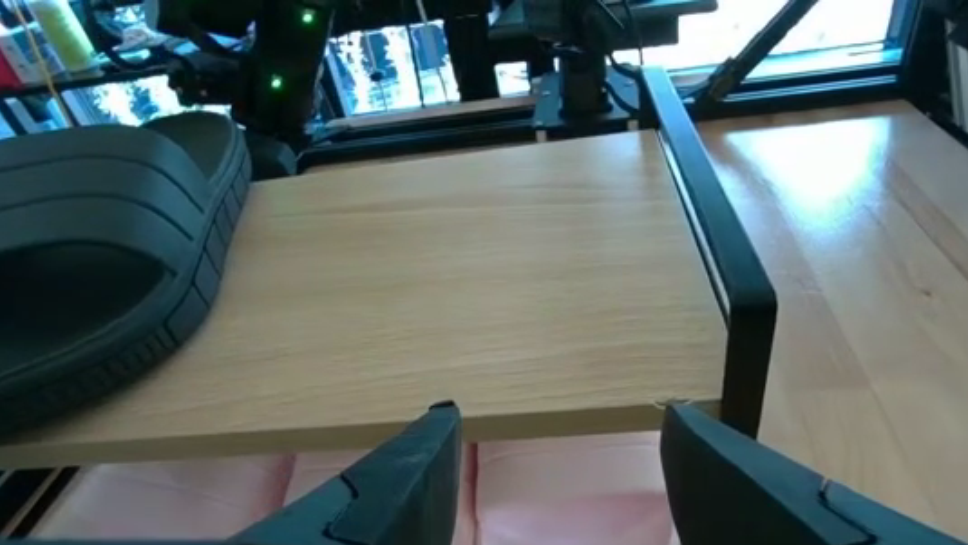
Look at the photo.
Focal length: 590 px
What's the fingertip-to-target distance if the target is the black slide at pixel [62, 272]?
My estimate: 22.8 cm.
